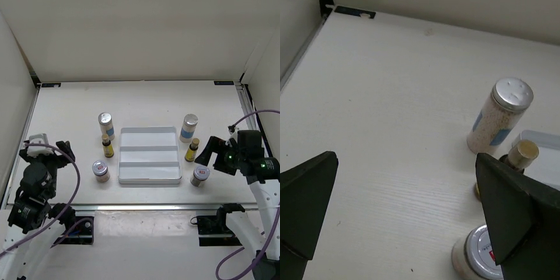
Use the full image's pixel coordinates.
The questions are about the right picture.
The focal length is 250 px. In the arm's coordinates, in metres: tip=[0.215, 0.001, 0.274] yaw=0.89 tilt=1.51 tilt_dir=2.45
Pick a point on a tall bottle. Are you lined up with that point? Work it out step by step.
Tall bottle: pixel (501, 116)
Spot straight below the gripper: (386, 247)
Offset right in the picture ≈ 0.153 m
Offset up in the picture ≈ 0.159 m
Picture right, in the arm's axes = (cos(yaw), sin(yaw)) = (cos(0.89), sin(0.89)) = (0.629, 0.777)
Picture up, in the arm's axes = (-sin(yaw), cos(yaw)) = (-0.777, 0.629)
Move = offset right · picture right + offset up · picture up = 0.153 · (0.629, 0.777) + 0.159 · (-0.777, 0.629) = (-0.027, 0.219) m
Goal = tip + move = (0.215, 0.001) + (-0.027, 0.219) = (0.188, 0.220) m
Distance to move = √((-0.027)² + 0.219²) = 0.221 m
Lined up (within 0.02 m)? 0.221 ≥ 0.02, so no
